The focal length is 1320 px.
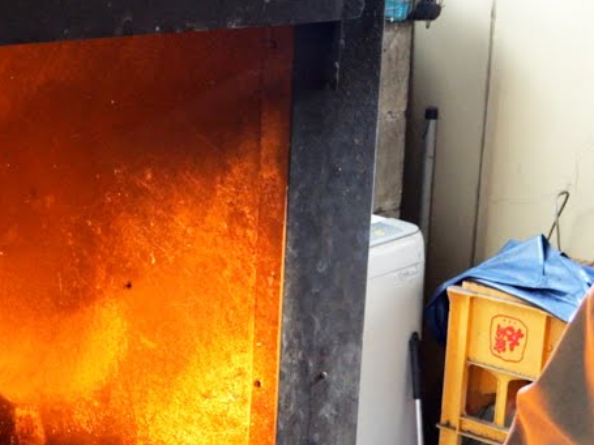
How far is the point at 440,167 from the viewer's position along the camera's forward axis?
16.7 ft

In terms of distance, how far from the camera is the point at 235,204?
196 cm

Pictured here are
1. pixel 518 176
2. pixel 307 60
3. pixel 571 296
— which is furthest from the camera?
pixel 518 176

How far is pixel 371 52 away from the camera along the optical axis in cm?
194

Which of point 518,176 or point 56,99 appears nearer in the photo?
point 56,99

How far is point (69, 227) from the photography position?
2.18 metres

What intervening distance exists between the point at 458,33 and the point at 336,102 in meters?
3.16

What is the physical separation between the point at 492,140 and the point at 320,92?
10.3 ft

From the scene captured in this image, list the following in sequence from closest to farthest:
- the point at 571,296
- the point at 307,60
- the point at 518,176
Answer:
1. the point at 307,60
2. the point at 571,296
3. the point at 518,176

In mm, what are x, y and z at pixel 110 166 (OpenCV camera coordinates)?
(-297, -89, 2095)

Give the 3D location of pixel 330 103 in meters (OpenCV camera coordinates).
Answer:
(0.05, -0.17, 1.91)

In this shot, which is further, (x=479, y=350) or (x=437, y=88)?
(x=437, y=88)

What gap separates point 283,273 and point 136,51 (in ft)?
1.38

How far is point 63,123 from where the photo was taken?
7.07 ft

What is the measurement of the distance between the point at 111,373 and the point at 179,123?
452 millimetres

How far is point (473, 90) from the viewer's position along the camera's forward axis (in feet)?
16.4

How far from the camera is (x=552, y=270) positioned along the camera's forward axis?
14.0 ft

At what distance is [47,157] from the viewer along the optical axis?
219cm

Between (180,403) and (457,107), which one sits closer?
(180,403)

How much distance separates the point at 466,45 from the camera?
196 inches

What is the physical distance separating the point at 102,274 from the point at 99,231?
72 mm

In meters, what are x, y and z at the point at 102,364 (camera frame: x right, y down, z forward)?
(-0.32, 0.24, 2.18)

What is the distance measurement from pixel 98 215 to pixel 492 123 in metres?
3.02
